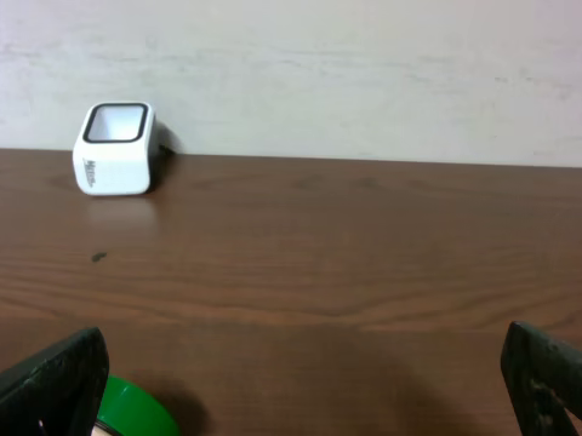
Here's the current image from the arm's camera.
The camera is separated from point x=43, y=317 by 323 mm.
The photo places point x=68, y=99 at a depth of 575 mm.
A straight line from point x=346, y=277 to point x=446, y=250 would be 122 mm long.
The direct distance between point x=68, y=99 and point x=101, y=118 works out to 113 mm.
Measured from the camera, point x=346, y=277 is 373 mm away.
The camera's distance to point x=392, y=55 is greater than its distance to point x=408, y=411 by 268 mm.
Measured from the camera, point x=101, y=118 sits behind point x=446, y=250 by 96 mm.
